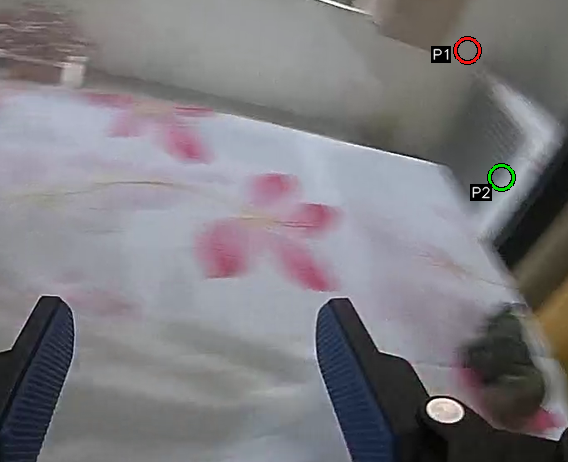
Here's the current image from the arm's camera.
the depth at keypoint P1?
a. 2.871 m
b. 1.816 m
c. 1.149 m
b
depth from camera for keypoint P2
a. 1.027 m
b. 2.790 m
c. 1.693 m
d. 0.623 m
c
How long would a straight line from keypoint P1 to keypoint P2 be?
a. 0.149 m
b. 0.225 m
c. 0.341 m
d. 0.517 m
d
